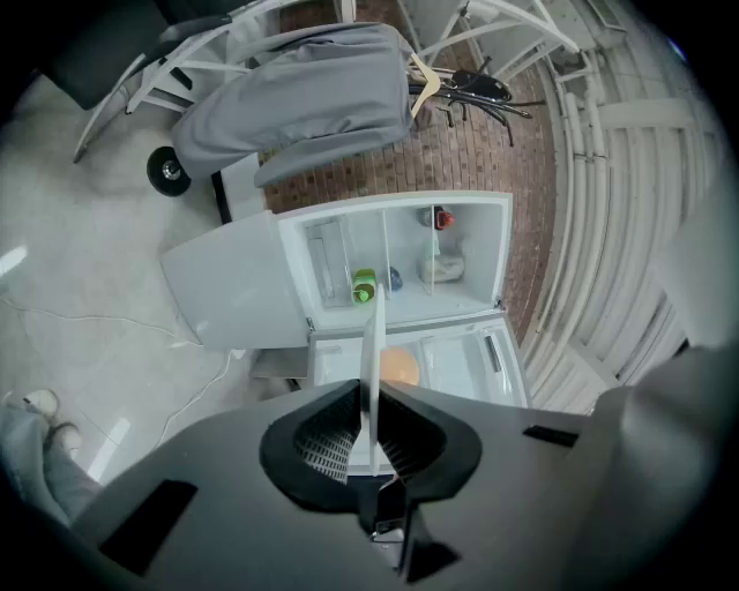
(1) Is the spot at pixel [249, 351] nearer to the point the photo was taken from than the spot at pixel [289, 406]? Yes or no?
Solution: No.
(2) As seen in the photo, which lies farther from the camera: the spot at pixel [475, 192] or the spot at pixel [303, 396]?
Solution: The spot at pixel [475, 192].
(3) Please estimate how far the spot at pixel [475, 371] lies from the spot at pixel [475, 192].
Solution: Approximately 59.2cm.
